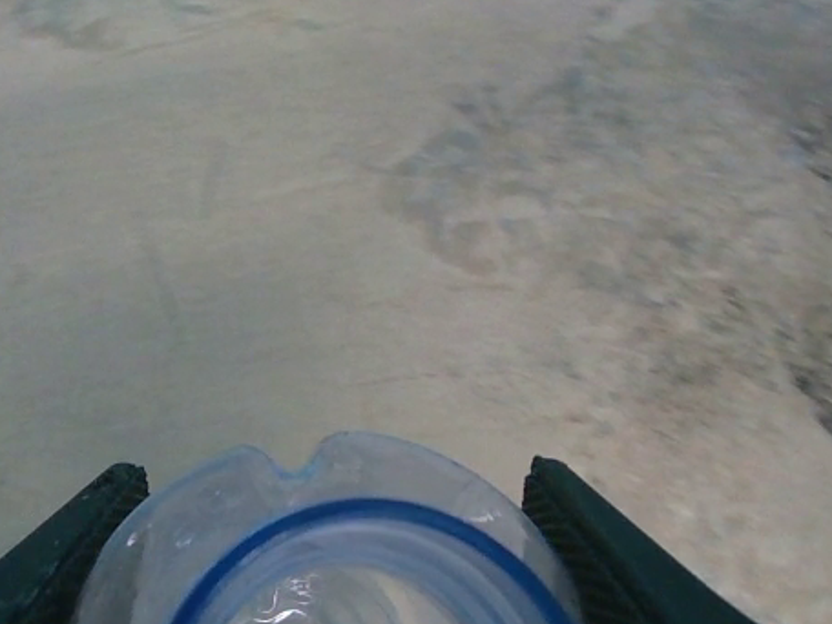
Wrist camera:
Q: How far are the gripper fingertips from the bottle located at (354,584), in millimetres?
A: 12 millimetres
